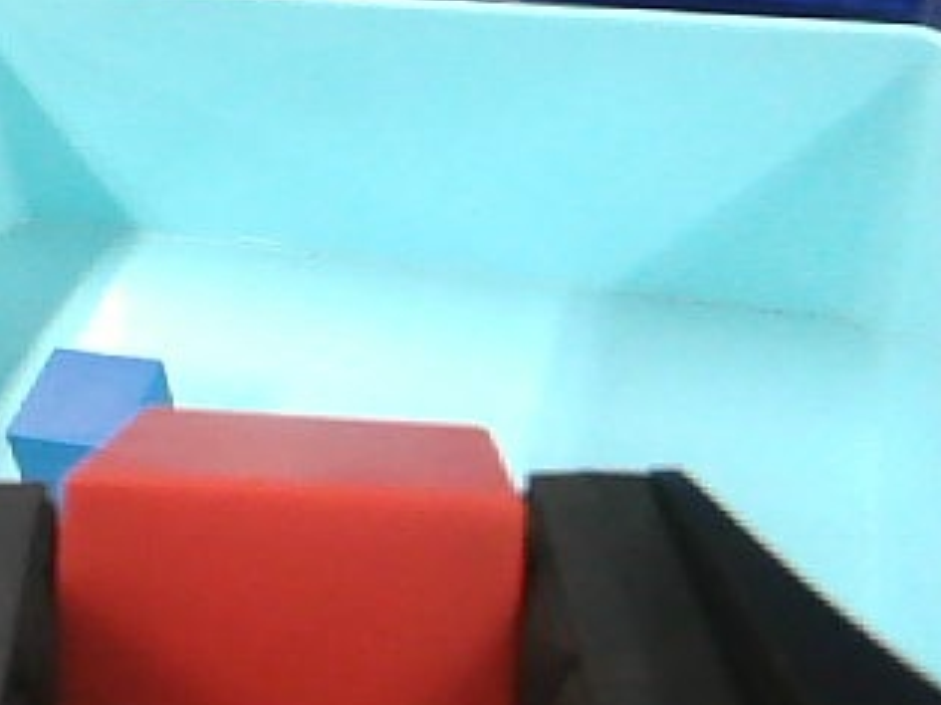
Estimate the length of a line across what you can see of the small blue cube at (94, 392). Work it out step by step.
Real size ≈ 4.4 cm
Opposite edges: (12, 456), (140, 358)
Size in pixels = √((140 - 12)² + (456 - 358)²) = 161 px
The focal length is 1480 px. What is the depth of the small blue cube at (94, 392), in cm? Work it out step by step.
Depth = focal length × real size / size in pixels = 1480 × 4.4 / 161 = 40.4 cm
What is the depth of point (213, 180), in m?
0.503
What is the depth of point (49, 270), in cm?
51.4
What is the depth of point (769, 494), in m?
0.406
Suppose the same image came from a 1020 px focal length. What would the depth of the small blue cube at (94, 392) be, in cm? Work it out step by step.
Depth = focal length × real size / size in pixels = 1020 × 4.4 / 161 = 27.9 cm
